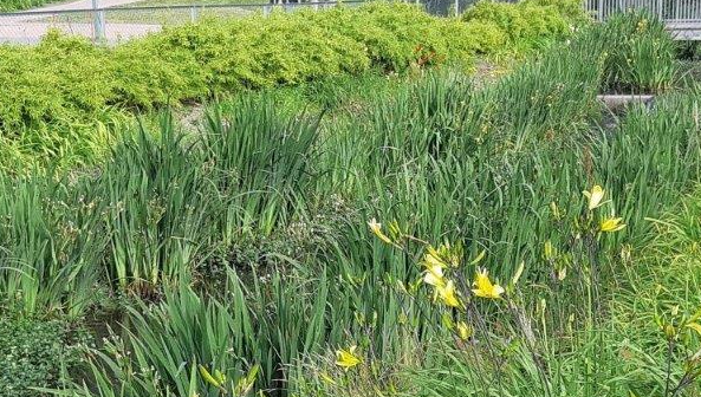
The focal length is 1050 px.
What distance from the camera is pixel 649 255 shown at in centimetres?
489

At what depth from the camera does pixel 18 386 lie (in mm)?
4859

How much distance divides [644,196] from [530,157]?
3.24 feet

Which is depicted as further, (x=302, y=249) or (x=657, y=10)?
(x=657, y=10)

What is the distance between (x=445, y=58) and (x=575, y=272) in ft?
34.0

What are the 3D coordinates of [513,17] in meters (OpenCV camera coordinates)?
(2.85, -3.17, 18.29)

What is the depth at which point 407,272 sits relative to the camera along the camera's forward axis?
4.74 m

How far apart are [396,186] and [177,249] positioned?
134cm

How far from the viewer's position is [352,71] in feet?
45.5

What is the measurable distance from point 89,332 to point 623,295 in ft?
9.20

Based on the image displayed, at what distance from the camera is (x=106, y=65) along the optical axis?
10985 mm

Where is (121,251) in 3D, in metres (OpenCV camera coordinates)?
(-1.31, 0.30, 6.09)

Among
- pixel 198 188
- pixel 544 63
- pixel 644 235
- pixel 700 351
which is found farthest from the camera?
pixel 544 63

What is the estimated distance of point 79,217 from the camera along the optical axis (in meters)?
5.98

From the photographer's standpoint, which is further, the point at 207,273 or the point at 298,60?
the point at 298,60

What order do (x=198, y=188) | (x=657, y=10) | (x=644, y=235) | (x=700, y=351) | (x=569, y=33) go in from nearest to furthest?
(x=700, y=351), (x=644, y=235), (x=198, y=188), (x=569, y=33), (x=657, y=10)

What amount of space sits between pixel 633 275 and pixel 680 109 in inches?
115

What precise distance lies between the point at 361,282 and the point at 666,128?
10.5 ft

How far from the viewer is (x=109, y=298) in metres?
6.10

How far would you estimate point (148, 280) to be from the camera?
6.29 metres

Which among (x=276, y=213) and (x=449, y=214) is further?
(x=276, y=213)

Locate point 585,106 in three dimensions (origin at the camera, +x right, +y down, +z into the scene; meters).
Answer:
(2.34, -0.91, 10.36)

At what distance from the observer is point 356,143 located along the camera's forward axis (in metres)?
7.39
